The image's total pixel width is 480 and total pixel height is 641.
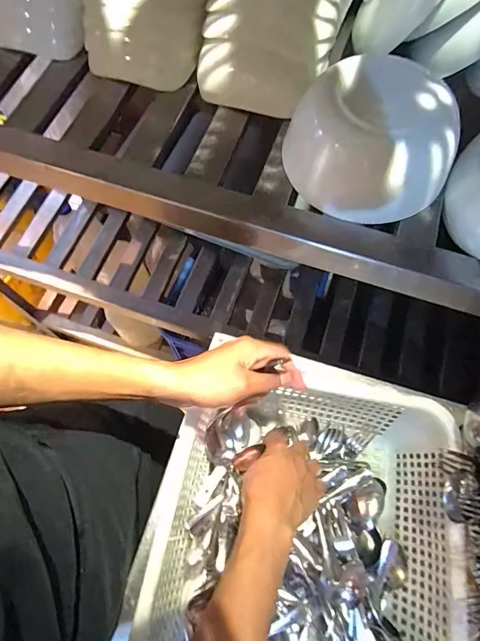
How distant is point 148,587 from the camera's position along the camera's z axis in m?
0.42

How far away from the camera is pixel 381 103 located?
0.36m

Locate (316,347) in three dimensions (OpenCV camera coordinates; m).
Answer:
(0.154, 0.054, 0.776)

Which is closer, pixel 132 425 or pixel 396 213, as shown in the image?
pixel 396 213

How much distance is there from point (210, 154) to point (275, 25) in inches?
5.81

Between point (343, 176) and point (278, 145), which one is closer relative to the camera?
point (343, 176)

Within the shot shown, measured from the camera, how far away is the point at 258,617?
0.33 m

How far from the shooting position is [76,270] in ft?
2.90

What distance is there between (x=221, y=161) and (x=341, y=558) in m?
0.51

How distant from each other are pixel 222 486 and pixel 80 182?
436 millimetres

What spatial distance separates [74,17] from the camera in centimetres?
49.8

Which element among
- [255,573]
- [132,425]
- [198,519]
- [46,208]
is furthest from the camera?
[46,208]

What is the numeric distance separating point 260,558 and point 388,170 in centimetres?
38.4

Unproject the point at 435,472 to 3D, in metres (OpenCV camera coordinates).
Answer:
(0.252, 0.195, 0.501)

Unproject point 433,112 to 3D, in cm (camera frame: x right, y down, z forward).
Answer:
(18.2, -19.4, 36.3)

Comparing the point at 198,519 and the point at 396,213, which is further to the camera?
the point at 198,519

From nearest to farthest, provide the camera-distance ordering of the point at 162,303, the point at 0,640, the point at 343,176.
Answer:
the point at 0,640 → the point at 343,176 → the point at 162,303

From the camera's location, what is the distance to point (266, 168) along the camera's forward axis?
0.44m

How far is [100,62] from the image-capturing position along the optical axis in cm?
50.5

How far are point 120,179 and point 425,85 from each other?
32.6 cm

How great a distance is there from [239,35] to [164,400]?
0.40m

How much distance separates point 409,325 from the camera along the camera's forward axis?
792 millimetres

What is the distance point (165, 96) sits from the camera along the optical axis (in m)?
0.49
